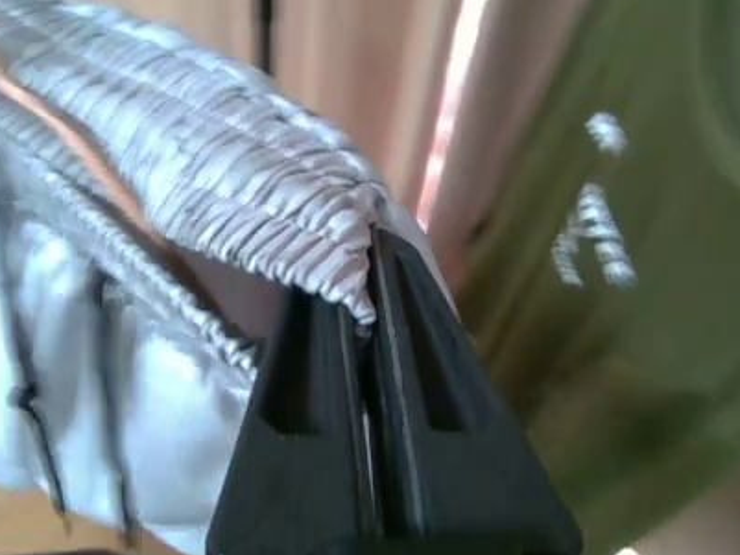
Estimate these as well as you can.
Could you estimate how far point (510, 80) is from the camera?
Around 66.3 centimetres.
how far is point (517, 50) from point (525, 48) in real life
Estimated: 0.8 centimetres.
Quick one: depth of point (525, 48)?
It's roughly 63.6 centimetres from the lens.
